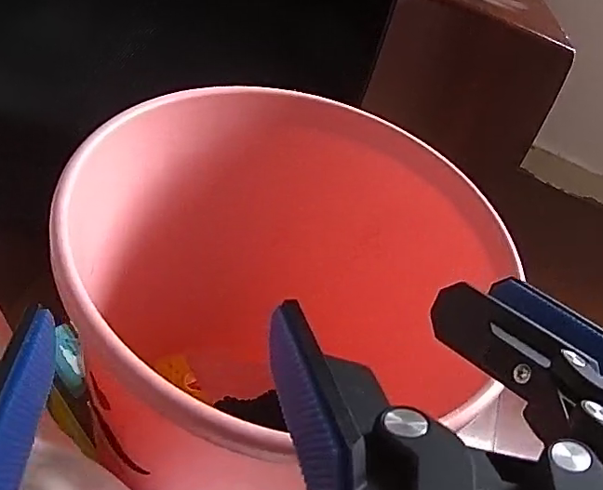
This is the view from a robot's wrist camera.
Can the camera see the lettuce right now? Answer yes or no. no
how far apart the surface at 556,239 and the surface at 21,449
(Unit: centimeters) 130.8
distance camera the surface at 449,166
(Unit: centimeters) 31.9
